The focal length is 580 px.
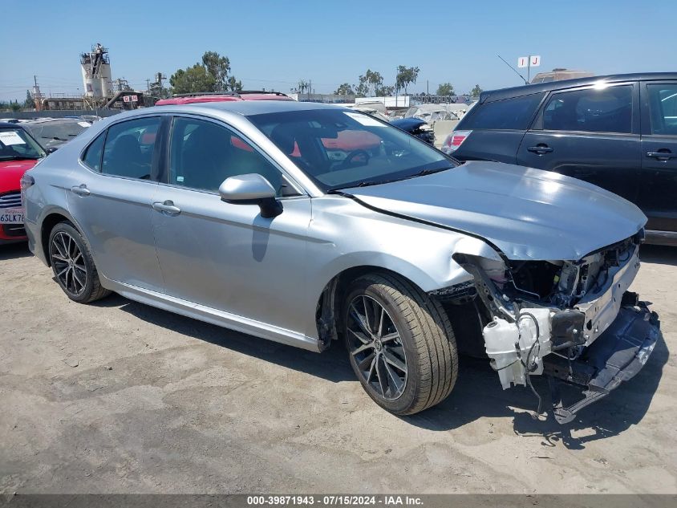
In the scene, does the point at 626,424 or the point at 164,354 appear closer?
the point at 626,424

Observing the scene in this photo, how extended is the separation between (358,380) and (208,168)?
5.56 ft

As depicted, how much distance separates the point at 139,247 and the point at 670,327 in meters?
3.88

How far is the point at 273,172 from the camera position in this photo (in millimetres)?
3524

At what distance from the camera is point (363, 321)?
3.29 meters

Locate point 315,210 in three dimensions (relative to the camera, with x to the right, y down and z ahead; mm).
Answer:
(-129, -245, 3301)

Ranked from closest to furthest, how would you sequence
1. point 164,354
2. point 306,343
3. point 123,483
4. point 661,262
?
point 123,483 < point 306,343 < point 164,354 < point 661,262

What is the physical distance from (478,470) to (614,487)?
60 centimetres

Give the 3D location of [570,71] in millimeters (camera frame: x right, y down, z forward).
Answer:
(6265, -4913, 15738)

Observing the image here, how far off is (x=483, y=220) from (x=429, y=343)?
2.21 feet

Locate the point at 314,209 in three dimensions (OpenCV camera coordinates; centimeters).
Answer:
(-14, -25, 331)

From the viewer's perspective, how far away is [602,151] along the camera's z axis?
18.2ft

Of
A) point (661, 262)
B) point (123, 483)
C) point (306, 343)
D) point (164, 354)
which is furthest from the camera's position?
point (661, 262)

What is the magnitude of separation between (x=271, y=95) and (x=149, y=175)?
6592mm

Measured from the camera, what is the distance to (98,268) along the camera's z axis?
15.6ft

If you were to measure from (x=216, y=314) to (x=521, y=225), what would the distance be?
206 centimetres

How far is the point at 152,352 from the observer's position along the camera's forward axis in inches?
167

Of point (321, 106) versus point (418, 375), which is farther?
point (321, 106)

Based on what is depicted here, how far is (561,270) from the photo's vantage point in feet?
9.47

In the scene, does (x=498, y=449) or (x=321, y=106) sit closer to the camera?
(x=498, y=449)

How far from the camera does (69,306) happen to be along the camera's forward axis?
5.23 metres

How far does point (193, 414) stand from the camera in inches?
134

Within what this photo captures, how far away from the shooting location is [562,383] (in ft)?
9.83
